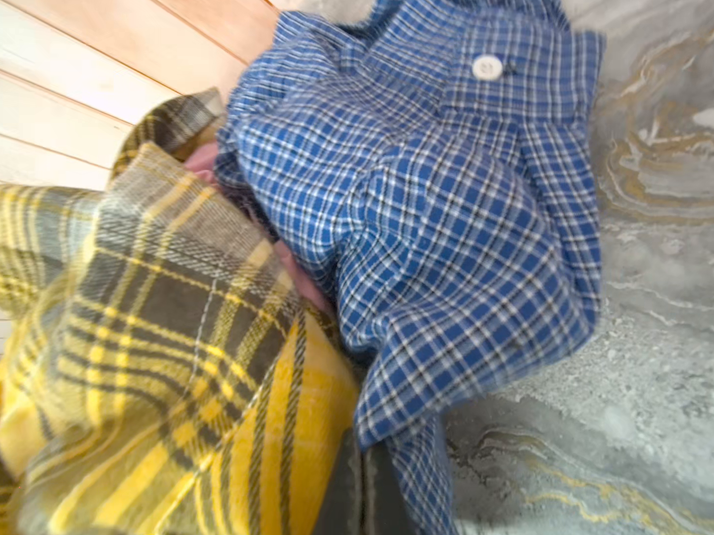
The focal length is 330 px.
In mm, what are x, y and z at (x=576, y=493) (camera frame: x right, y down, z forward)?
(97, 93, 148)

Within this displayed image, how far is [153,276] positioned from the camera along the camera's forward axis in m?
0.105

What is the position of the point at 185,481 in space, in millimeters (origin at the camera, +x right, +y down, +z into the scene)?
(-44, 51, 87)

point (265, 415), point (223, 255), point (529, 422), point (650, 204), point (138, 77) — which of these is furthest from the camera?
point (138, 77)

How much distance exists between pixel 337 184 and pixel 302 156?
23mm

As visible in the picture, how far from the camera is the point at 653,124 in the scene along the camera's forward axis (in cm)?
14.2

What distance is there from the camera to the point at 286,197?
14.1 cm

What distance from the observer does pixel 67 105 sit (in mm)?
355

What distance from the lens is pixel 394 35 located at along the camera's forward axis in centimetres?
19.2

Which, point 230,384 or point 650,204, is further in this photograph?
point 650,204

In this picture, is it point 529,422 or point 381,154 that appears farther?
point 529,422

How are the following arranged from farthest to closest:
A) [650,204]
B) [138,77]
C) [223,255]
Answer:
[138,77], [650,204], [223,255]

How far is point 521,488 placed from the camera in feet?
0.531

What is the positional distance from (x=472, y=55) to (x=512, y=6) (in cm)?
3.7

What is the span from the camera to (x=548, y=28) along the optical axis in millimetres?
154

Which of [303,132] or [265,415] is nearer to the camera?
[265,415]

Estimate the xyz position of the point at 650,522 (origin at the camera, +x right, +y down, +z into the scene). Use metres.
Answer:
(0.116, 0.094, 0.133)

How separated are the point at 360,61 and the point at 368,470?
0.649 ft

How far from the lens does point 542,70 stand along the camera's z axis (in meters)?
0.153

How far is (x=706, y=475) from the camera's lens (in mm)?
124

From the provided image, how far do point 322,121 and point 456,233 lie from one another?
7.6cm

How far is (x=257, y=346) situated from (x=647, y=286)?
6.23 inches

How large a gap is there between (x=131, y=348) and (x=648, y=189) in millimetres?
205
